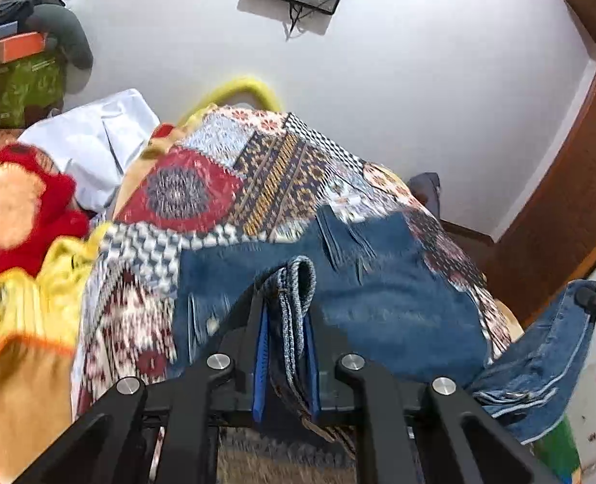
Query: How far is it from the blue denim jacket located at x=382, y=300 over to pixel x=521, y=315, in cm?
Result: Roughly 193.2 centimeters
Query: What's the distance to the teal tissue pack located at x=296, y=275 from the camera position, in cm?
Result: Not in this picture
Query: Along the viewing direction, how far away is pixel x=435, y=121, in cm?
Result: Roughly 147.2 centimeters
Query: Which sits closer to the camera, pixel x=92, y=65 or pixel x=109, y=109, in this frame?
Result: Pixel x=109, y=109
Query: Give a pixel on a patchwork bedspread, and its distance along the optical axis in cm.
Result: x=199, y=189, 51.0 centimeters
